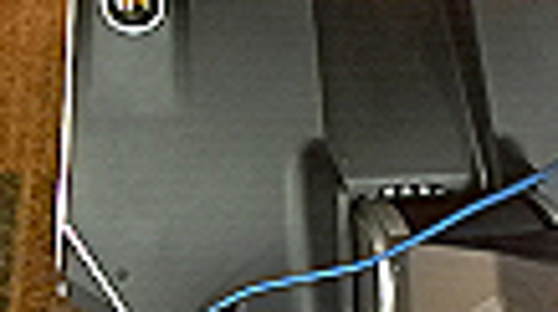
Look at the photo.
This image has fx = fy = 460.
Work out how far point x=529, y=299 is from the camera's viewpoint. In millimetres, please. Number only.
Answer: 222
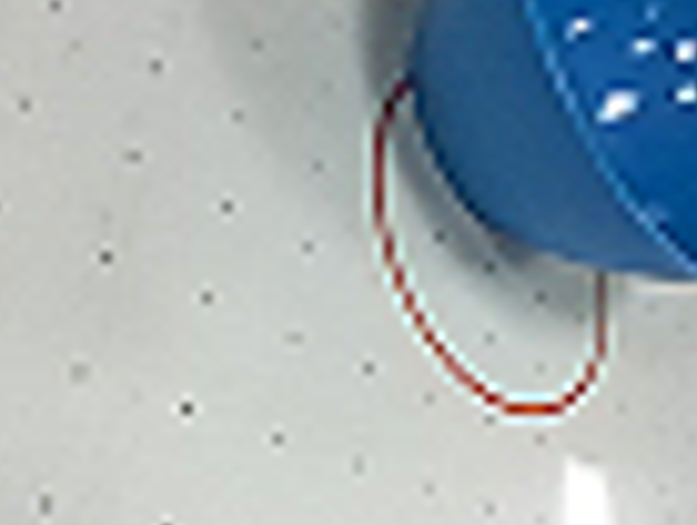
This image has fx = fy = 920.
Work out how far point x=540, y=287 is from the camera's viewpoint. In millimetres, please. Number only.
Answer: 315
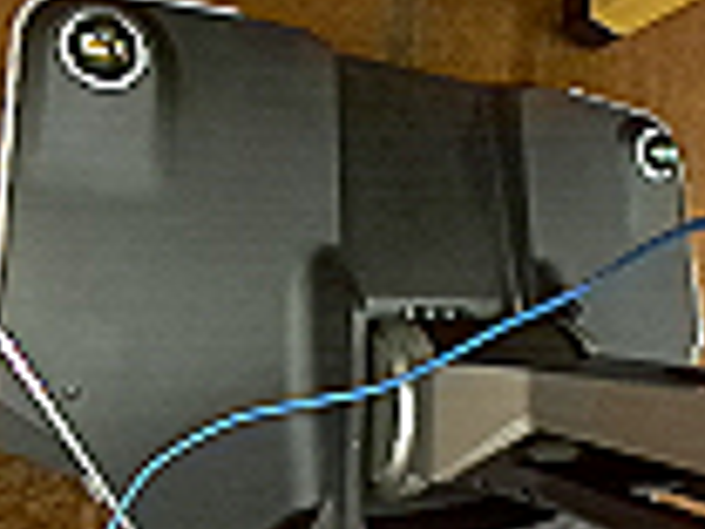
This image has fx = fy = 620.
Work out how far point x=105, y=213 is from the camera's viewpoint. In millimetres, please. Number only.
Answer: 433
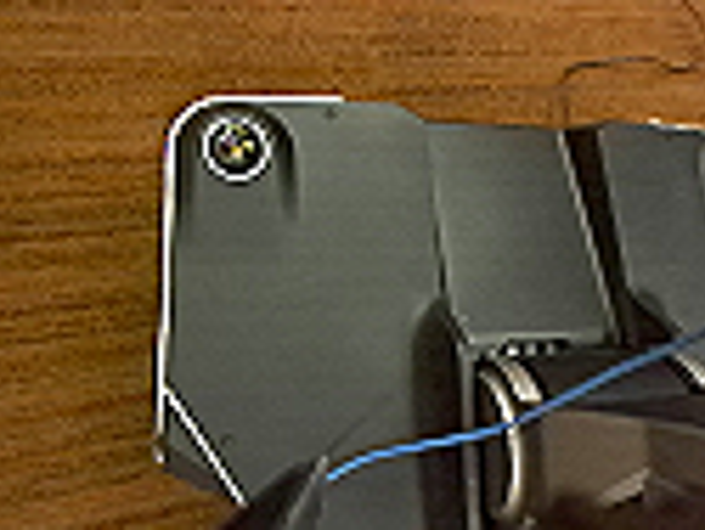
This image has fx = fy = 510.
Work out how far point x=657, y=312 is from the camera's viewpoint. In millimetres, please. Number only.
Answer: 471
